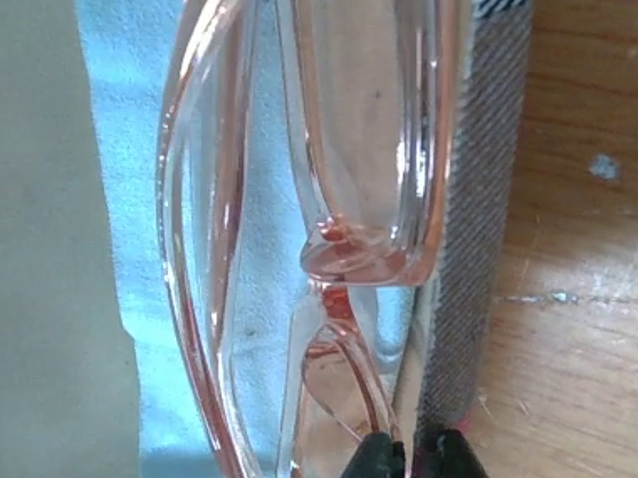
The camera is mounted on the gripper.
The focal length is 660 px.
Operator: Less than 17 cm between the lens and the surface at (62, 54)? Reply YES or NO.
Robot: YES.
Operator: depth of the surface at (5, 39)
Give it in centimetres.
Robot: 11.3 cm.
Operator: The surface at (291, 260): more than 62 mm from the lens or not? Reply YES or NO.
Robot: YES.
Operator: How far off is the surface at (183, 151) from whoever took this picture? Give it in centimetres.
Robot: 11.2 cm.
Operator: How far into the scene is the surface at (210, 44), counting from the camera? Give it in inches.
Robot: 4.0 in.
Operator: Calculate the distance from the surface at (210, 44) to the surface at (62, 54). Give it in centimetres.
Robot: 3.0 cm.
